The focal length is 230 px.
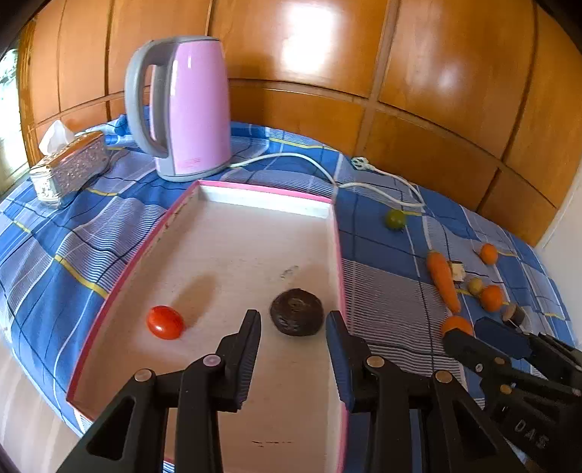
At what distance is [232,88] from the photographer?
1.477 ft

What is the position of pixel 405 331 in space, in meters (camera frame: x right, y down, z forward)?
(0.115, 0.093, 0.197)

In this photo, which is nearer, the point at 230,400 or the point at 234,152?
the point at 230,400

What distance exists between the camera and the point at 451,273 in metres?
0.251

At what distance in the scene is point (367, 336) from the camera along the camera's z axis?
0.189 meters

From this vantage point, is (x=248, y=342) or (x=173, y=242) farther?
(x=173, y=242)

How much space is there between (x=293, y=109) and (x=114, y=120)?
55.0cm

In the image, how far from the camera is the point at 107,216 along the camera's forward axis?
10.63 inches

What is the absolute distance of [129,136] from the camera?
20.32 inches

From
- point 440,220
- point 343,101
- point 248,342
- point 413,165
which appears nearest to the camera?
point 248,342

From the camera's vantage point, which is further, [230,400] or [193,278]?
[193,278]

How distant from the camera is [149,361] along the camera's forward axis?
13.6 cm

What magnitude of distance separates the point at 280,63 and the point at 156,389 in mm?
551

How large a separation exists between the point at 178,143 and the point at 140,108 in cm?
9.1

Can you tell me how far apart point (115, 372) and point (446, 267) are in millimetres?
374

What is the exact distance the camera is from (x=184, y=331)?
0.536 ft

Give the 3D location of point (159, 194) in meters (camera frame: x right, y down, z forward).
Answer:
(-0.204, -0.069, 0.317)

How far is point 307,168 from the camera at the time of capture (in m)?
0.424

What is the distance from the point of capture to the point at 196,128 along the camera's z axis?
307mm

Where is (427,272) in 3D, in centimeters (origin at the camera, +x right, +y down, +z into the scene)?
(18.5, 4.6, 27.5)

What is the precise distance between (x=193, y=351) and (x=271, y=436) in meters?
0.087

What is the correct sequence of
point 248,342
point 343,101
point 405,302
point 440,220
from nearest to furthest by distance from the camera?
point 248,342
point 405,302
point 440,220
point 343,101

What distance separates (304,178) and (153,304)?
0.282 m
